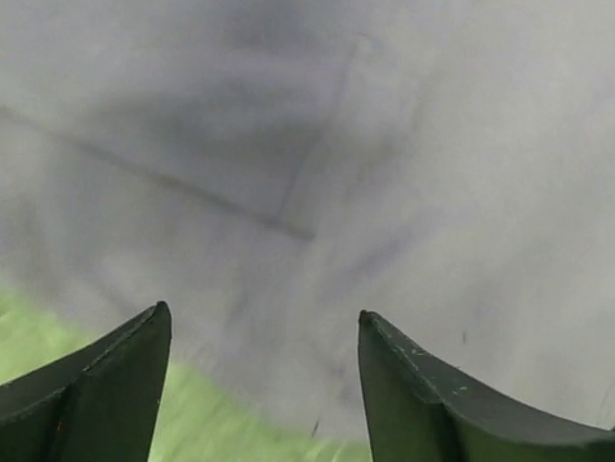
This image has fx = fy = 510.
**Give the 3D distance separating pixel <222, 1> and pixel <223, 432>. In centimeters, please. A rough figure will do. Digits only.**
18

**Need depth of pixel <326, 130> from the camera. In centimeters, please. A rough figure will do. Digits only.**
18

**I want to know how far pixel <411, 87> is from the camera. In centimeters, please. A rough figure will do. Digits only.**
19

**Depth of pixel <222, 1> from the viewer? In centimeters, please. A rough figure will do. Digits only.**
16

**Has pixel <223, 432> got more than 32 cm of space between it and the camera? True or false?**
false

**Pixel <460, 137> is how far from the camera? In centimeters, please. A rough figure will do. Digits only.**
20

